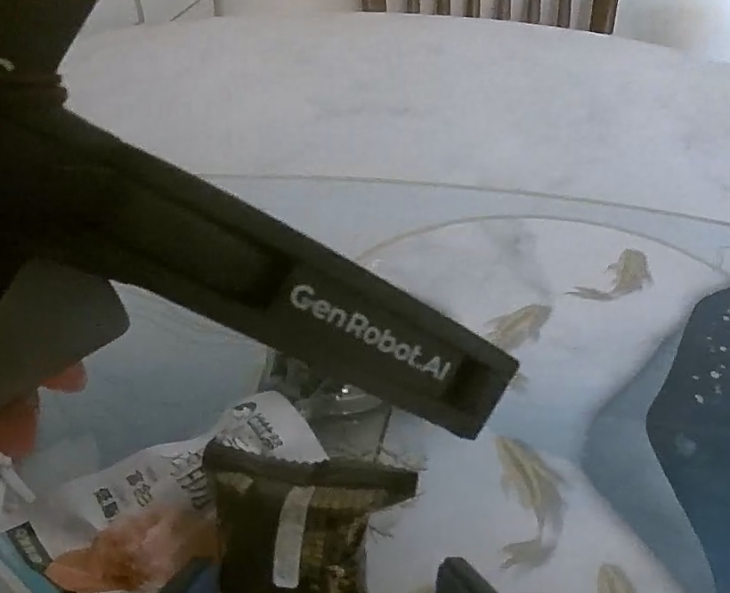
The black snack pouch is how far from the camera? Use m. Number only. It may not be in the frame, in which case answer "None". 0.15
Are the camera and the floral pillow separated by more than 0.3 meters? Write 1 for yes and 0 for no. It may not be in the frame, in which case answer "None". None
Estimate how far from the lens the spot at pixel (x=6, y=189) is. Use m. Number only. 0.09
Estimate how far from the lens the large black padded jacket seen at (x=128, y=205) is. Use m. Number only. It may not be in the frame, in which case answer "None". None
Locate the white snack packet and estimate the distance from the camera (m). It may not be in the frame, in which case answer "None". (x=134, y=512), 0.19 meters
